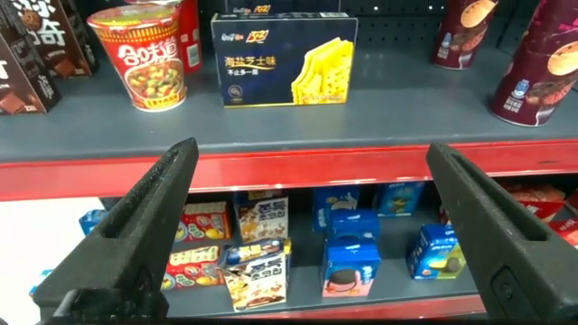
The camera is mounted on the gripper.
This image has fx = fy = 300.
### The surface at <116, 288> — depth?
6.6 centimeters

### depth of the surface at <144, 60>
31.4 centimeters

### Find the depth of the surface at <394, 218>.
77.1 centimeters

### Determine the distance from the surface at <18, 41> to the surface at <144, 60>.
14.1 centimeters

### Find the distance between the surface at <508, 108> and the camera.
35.6 centimeters

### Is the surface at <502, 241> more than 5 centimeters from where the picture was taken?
yes

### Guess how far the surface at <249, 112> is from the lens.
36.2 centimeters

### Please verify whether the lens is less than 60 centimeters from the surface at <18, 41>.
yes

